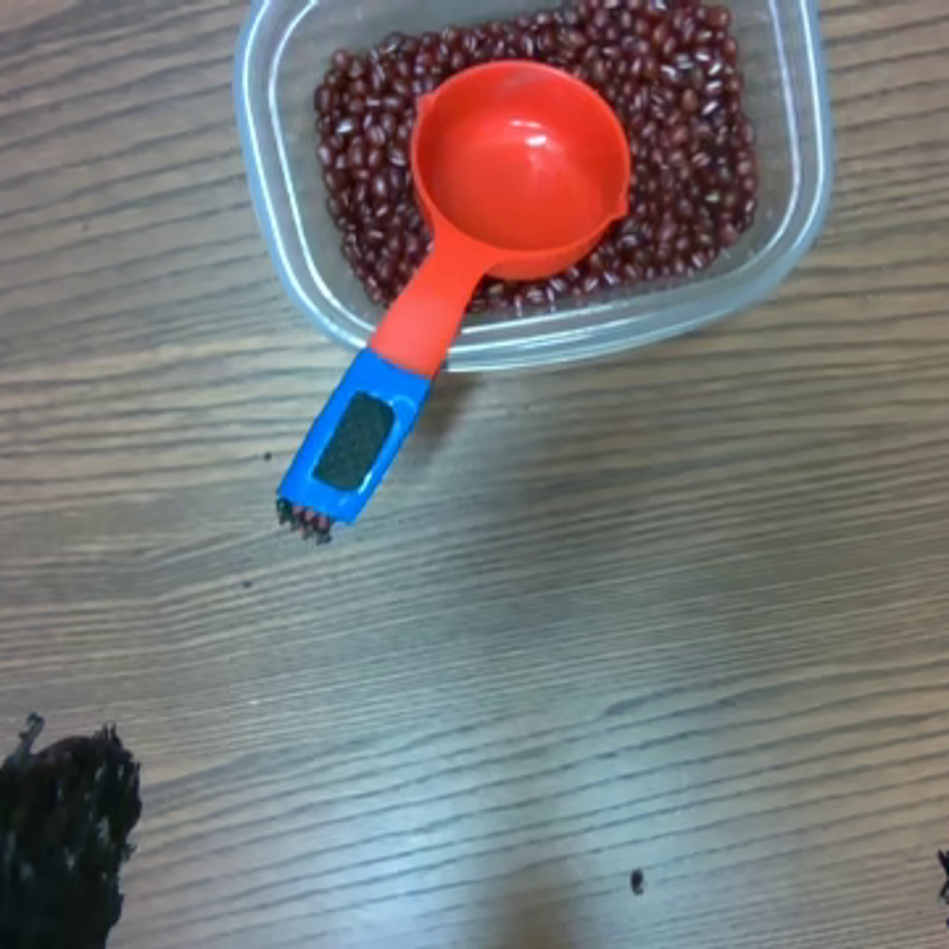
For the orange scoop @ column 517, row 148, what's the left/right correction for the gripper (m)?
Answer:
Left: 0.014 m
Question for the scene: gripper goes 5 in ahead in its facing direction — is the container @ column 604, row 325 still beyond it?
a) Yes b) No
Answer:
a) Yes
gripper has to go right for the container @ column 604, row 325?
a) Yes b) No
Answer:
a) Yes
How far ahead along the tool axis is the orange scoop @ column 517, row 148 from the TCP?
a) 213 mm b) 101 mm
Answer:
a) 213 mm
